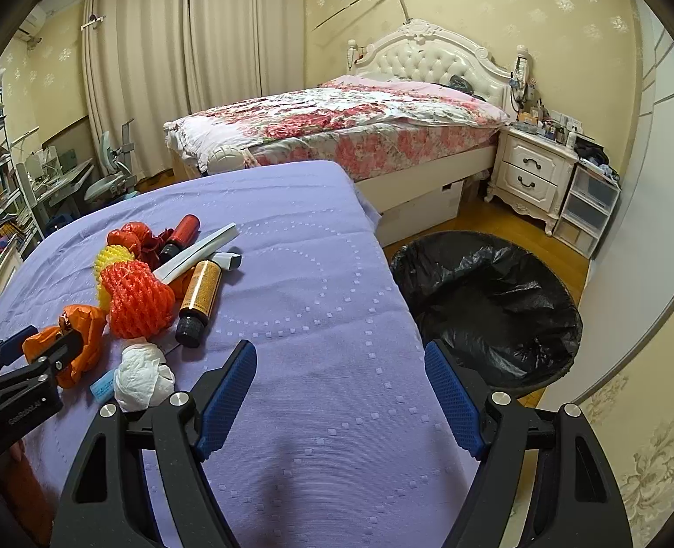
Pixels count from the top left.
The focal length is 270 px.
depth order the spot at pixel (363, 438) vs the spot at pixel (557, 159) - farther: The spot at pixel (557, 159).
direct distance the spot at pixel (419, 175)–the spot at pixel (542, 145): 36.4 in.
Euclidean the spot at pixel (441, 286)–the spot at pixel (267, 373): 11.8 in.
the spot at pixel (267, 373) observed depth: 6.2 in.
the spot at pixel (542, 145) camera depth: 44.4 in.
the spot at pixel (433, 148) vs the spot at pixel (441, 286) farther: The spot at pixel (433, 148).
